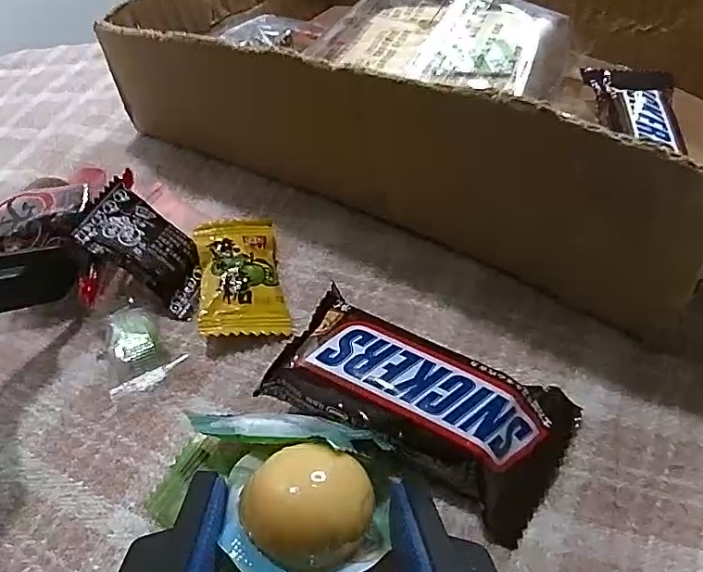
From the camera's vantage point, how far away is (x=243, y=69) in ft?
0.571

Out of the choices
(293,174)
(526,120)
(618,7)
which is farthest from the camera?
(618,7)

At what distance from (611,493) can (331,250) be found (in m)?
0.116

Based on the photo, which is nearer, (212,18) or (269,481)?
(269,481)

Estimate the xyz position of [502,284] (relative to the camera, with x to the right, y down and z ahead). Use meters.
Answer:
(0.047, -0.001, 0.174)

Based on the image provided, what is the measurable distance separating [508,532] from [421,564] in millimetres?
46

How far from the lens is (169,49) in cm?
18.9

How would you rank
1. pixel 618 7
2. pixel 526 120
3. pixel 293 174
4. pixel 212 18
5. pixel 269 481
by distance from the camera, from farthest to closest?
pixel 212 18 > pixel 618 7 > pixel 293 174 > pixel 526 120 > pixel 269 481

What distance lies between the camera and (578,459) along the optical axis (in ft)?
0.437

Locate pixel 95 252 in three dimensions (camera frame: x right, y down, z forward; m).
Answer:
(-0.082, -0.012, 0.171)

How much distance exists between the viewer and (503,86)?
0.182m

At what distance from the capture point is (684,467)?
0.127 metres

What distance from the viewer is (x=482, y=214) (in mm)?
162

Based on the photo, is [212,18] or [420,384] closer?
[420,384]

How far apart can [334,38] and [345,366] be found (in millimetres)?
132

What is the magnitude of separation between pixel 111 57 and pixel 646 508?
0.840 feet

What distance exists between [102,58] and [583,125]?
33.8 centimetres

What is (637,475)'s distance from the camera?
0.418 ft

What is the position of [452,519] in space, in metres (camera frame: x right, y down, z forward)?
(0.025, 0.054, 0.126)

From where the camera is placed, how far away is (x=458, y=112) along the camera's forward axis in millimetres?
138

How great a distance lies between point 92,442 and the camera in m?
0.148

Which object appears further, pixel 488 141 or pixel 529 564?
pixel 488 141

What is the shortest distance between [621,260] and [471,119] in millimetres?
53
